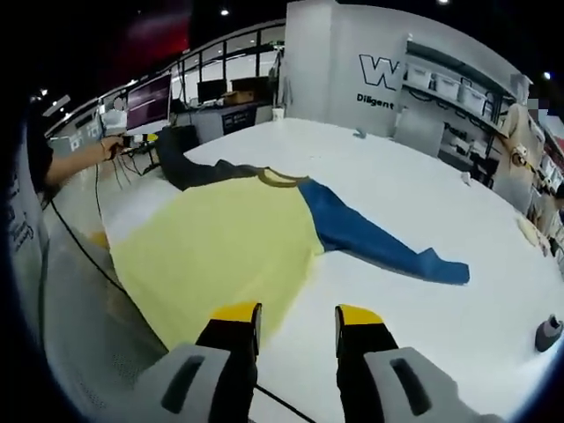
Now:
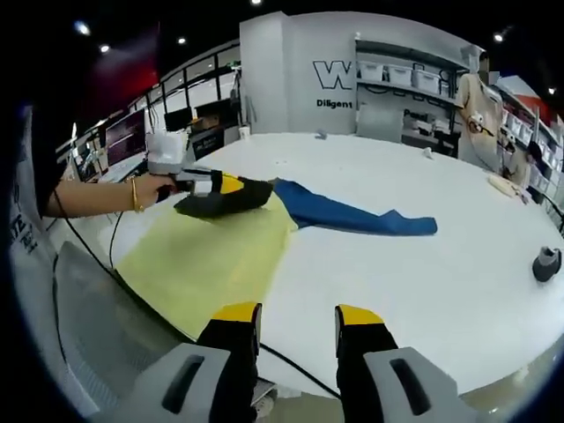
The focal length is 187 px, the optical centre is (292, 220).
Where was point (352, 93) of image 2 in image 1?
[395, 95]
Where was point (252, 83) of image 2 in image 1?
[293, 65]
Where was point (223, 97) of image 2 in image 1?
[261, 74]
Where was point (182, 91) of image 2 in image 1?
[220, 62]
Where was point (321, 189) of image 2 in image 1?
[355, 202]
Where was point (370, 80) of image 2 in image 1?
[416, 85]
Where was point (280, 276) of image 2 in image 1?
[294, 310]
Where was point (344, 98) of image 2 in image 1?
[386, 97]
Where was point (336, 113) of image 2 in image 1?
[375, 111]
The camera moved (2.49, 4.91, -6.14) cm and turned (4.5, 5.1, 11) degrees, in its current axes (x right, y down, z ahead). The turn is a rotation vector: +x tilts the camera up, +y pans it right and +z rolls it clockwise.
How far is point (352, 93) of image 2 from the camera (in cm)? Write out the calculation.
In image 1: (395, 95)
Lens distortion: too large to triangulate
Depth: about 213.1 cm
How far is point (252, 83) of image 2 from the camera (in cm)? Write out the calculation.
In image 1: (293, 65)
Lens distortion: too large to triangulate
Depth: about 218.3 cm
